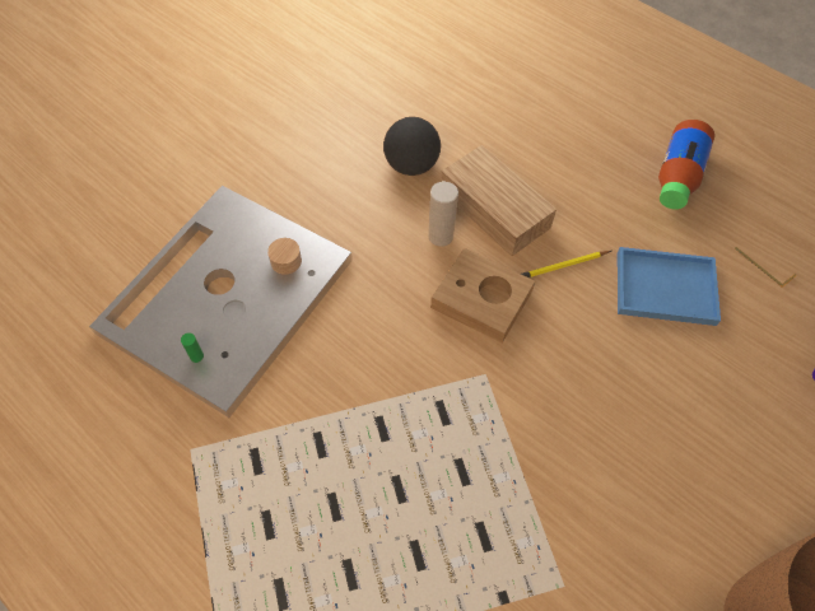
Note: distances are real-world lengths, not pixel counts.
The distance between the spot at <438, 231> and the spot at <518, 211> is 9.0 cm.
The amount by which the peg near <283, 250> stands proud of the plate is 2.0 cm.
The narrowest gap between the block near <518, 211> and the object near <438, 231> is 2.8 cm.
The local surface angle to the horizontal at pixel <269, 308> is 0 deg.
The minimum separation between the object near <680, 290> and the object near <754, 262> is 3.5 cm.
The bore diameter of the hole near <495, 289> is 3.4 cm.
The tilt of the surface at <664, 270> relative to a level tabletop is 0 deg.
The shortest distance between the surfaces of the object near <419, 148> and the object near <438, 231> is 6.1 cm.
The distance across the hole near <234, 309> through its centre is 2.4 cm.
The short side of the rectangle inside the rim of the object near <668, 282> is 7.2 cm.
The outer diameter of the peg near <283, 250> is 3.3 cm.
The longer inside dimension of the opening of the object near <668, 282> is 9.5 cm.
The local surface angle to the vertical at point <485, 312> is 90 deg.
